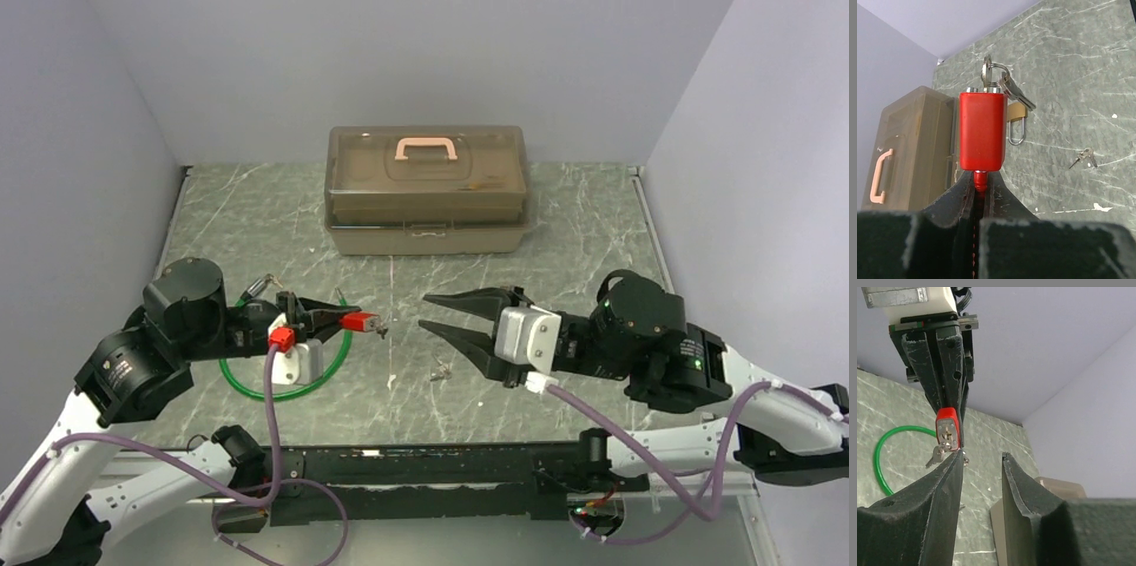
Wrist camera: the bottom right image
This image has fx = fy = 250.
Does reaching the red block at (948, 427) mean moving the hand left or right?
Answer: left
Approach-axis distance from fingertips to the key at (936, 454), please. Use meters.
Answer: 0.039
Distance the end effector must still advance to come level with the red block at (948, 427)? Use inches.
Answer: 2.3
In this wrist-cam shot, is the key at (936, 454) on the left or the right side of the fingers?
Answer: left
